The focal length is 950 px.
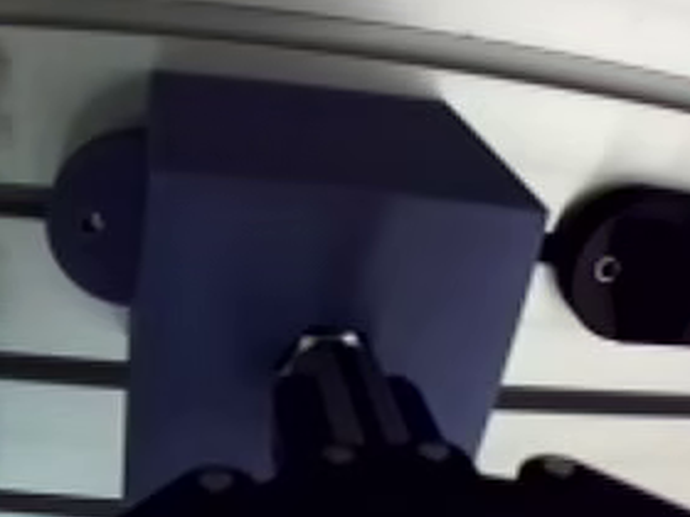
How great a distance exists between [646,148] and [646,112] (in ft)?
0.04

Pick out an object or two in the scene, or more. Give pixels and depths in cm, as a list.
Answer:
- blue block [247, 244]: 16.7 cm

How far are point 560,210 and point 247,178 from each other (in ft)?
0.40

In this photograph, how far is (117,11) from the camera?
0.714ft

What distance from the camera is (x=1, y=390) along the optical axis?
0.25 m

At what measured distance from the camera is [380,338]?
182mm

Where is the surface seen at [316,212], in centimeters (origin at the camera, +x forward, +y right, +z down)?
(16.7, -0.5, -0.8)

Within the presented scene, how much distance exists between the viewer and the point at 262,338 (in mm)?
177

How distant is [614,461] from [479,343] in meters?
0.14

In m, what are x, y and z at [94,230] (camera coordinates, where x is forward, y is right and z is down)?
(0.224, -0.060, -0.007)

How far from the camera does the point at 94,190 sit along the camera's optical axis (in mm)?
221

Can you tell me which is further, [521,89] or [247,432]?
[521,89]

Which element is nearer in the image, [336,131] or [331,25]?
[336,131]

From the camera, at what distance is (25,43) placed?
0.693 ft

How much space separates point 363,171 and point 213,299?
0.04 metres

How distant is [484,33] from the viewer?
0.23 meters

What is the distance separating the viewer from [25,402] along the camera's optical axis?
0.26m

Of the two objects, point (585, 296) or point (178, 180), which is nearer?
point (178, 180)
